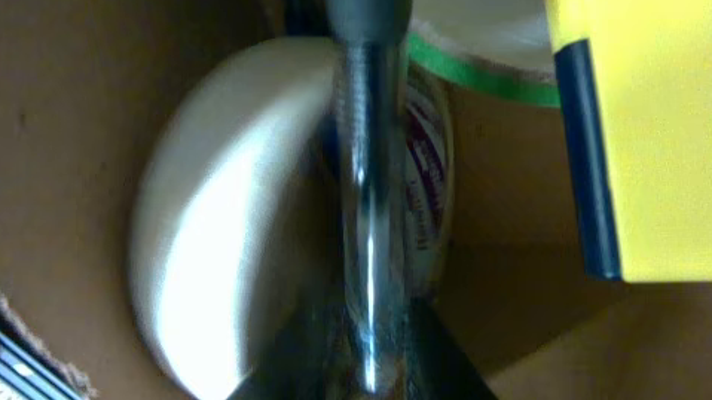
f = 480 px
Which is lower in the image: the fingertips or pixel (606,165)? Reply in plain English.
In the image, the fingertips appear lower than pixel (606,165).
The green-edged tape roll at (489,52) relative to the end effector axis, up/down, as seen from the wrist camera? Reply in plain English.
50 mm up.
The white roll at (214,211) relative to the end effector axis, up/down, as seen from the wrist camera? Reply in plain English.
26 mm up.
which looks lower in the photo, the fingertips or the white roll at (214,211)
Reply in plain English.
The fingertips are lower in the photo.
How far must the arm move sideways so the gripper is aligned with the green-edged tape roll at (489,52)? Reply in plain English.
Looks like 22 mm to the right.
